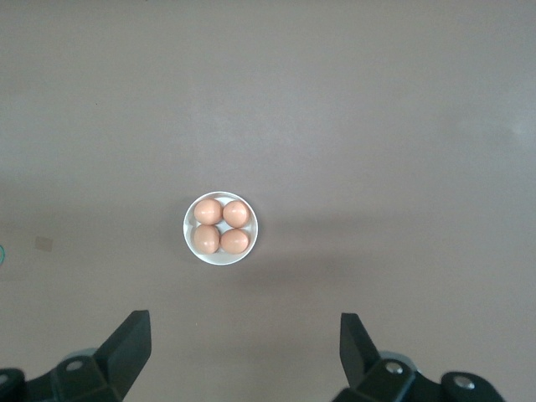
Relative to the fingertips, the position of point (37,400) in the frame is lower.
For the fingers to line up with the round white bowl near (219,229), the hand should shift 6.9 centimeters to the left.
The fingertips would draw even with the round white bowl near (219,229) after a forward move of 37.5 centimeters.
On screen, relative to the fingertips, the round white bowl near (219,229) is higher.
